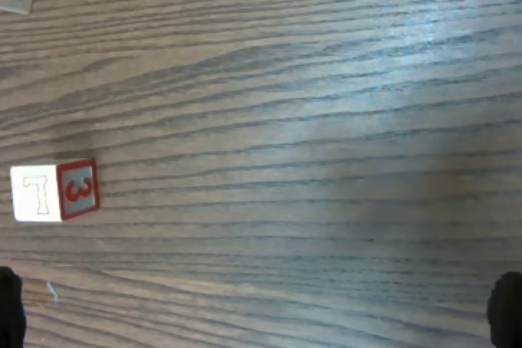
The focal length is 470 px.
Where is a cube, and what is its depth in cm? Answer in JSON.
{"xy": [56, 189], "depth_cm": 23.2}
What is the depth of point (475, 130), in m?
0.197
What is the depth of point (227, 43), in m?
0.230
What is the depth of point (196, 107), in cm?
23.8
